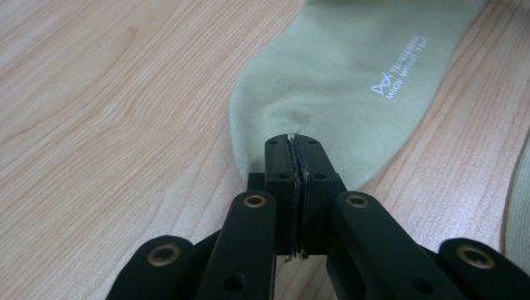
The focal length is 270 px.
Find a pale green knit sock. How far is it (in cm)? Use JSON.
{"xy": [338, 85], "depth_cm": 12.7}
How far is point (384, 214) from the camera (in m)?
0.066
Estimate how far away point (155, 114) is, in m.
0.136
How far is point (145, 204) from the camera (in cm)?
11.6
